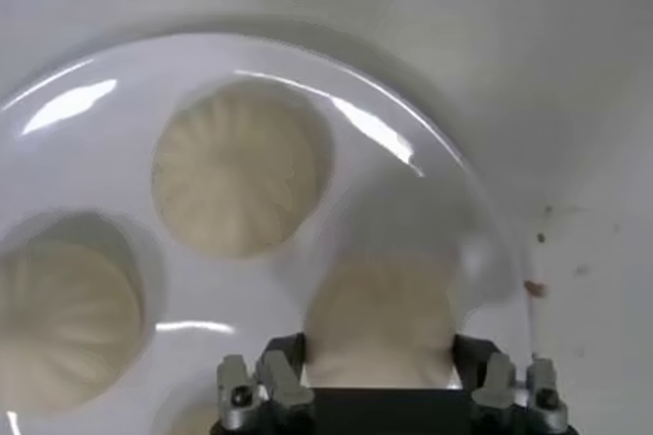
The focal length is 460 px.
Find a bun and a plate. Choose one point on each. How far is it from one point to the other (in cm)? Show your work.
Bun: at (380, 325), depth ~ 22.5 cm
Plate: at (86, 103), depth ~ 22.8 cm
Gap across the image ~ 18.3 cm
Depth gap = 22.8 - 22.5 = 0.3 cm
Total distance = sqrt(gap across the image**2 + depth gap**2) = sqrt(18.3**2 + 0.3**2) = 18.3 cm
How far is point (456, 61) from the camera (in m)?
0.259
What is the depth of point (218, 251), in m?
0.236
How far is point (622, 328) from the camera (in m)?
0.270
